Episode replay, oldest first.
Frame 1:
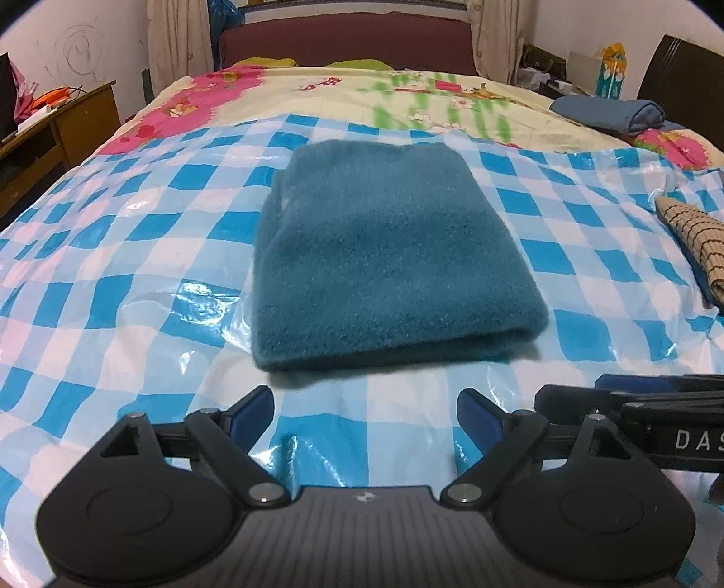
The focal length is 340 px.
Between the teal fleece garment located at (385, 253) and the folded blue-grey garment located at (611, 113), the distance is 928mm.
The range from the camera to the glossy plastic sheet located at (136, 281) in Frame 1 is 255mm.
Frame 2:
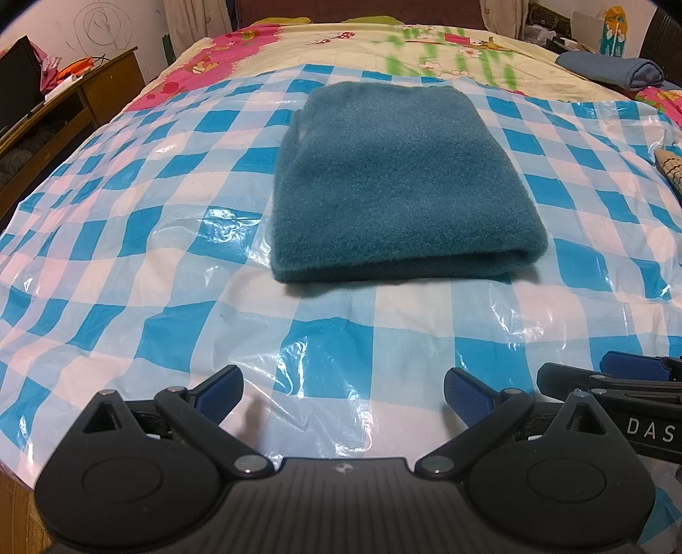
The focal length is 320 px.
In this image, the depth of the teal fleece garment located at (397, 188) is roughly 221mm.
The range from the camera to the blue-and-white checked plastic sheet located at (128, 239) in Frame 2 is 276mm.
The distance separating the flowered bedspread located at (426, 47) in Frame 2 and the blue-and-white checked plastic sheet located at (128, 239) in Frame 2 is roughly 679mm.
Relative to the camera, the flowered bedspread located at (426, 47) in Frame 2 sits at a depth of 521mm.
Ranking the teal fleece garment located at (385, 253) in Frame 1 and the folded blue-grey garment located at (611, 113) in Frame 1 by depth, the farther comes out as the folded blue-grey garment.
